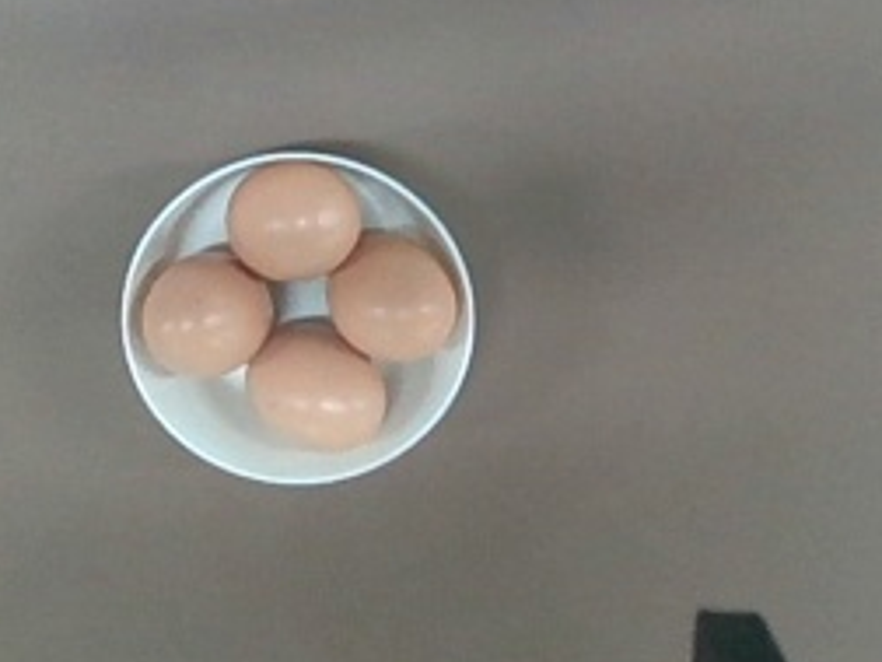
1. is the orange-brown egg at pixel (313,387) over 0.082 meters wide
nope
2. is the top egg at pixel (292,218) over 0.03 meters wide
yep
